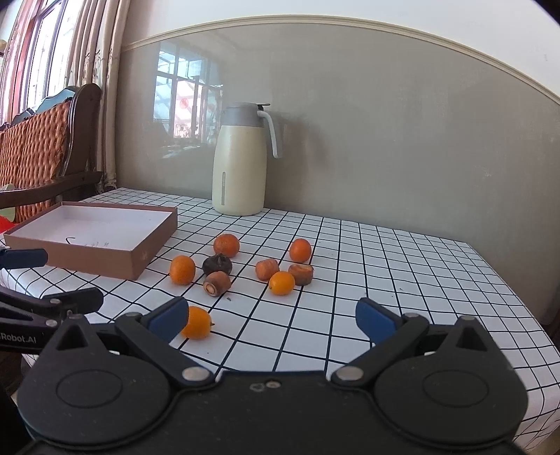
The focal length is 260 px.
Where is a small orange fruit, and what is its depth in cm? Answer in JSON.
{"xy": [181, 269], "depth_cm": 32.8}
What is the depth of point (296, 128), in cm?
65.3
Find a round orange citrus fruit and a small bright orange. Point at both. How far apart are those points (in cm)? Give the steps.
Round orange citrus fruit: at (199, 324), depth ~ 24.2 cm
Small bright orange: at (300, 248), depth ~ 41.9 cm
Offset in the image plane ~ 13.5 cm
Depth offset = 41.9 - 24.2 = 17.7 cm
Distance = sqrt(offset in the image plane**2 + depth offset**2) = sqrt(13.5**2 + 17.7**2) = 22.3 cm
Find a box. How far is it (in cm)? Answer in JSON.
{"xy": [113, 240], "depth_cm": 43.4}
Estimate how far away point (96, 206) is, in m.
0.497
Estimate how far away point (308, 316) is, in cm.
30.4
